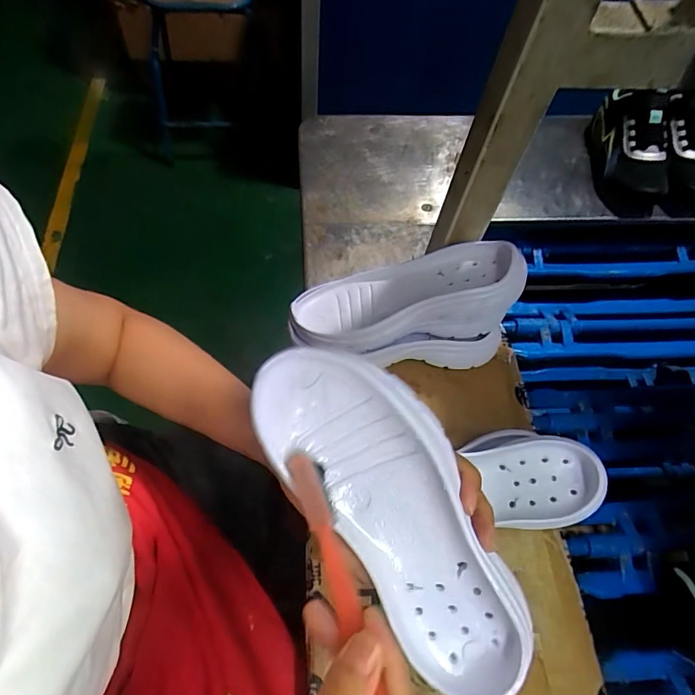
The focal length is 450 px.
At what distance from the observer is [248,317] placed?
1961 millimetres

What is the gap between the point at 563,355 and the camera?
0.618 m

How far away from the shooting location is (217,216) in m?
1.826

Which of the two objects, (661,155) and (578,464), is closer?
(578,464)

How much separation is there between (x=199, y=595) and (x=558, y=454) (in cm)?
34.3

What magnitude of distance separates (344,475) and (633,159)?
65.8 cm

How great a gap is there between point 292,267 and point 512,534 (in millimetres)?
1389

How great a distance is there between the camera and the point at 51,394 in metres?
0.232

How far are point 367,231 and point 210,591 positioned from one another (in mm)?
476

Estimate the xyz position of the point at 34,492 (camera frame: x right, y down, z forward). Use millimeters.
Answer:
(-159, 74, 214)

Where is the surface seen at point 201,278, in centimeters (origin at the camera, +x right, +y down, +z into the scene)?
(-63.6, -29.3, 193.7)

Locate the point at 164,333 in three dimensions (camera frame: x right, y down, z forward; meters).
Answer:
(-0.161, -0.012, 0.387)

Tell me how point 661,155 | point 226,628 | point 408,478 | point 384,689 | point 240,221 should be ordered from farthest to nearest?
1. point 240,221
2. point 661,155
3. point 226,628
4. point 408,478
5. point 384,689

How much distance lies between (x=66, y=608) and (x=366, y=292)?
0.402 m

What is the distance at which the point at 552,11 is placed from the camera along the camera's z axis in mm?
309

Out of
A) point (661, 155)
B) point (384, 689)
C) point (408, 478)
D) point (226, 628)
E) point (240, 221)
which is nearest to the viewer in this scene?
point (384, 689)

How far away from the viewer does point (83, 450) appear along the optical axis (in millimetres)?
239

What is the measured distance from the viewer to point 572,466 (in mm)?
404

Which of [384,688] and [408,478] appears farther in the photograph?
[408,478]

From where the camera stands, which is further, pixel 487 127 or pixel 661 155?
pixel 661 155

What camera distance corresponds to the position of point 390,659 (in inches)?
7.23

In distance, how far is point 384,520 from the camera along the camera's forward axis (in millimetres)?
258

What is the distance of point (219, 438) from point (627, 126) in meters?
0.701
